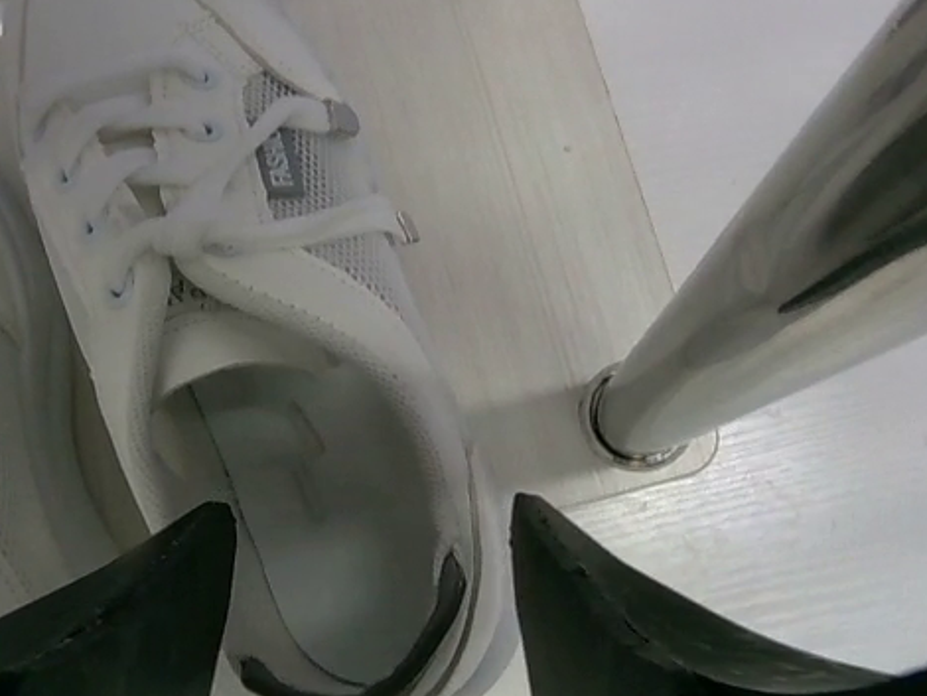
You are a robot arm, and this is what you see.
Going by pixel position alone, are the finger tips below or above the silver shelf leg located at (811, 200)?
below
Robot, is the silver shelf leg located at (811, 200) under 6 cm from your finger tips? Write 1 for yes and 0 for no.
0
